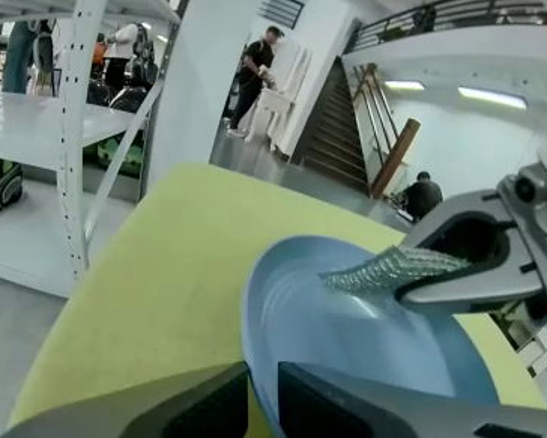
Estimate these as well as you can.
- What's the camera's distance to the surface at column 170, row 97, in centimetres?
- Approximately 74.7 cm
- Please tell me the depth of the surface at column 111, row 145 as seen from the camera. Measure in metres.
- Approximately 0.911 m
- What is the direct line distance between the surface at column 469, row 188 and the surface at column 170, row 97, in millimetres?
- Approximately 3972 mm
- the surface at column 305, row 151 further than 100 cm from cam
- Yes
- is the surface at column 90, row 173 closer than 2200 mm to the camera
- Yes
